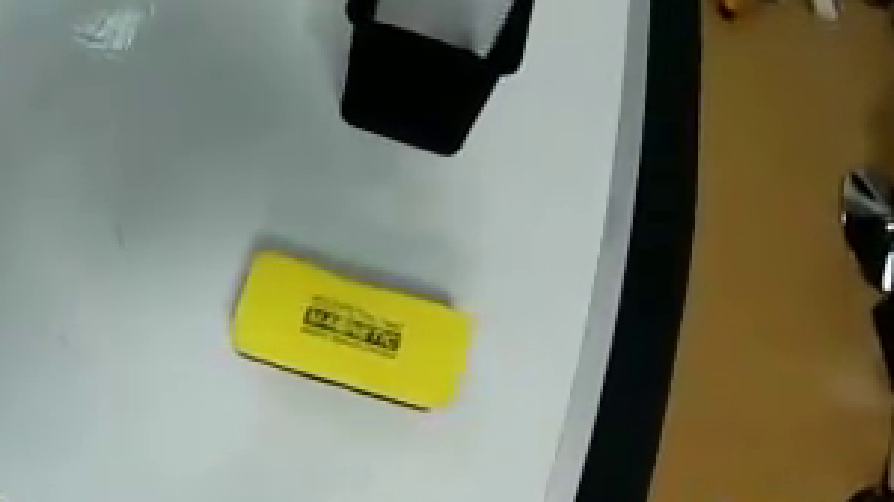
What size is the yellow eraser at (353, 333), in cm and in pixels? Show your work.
Actual size ≈ 11.1 cm
Edges: (239, 297), (465, 369)
Apparent size = √((465 − 239)² + (369 − 297)²) = 237 px
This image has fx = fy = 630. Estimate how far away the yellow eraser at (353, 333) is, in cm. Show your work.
Distance = focal length × actual size / apparent size = 630 × 11.1 / 237 = 29.5 cm
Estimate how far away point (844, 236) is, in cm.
131.3
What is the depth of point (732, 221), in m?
1.28
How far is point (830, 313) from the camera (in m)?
1.24
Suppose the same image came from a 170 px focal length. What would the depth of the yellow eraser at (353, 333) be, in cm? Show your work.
Distance = focal length × actual size / apparent size = 170 × 11.1 / 237 = 8.0 cm
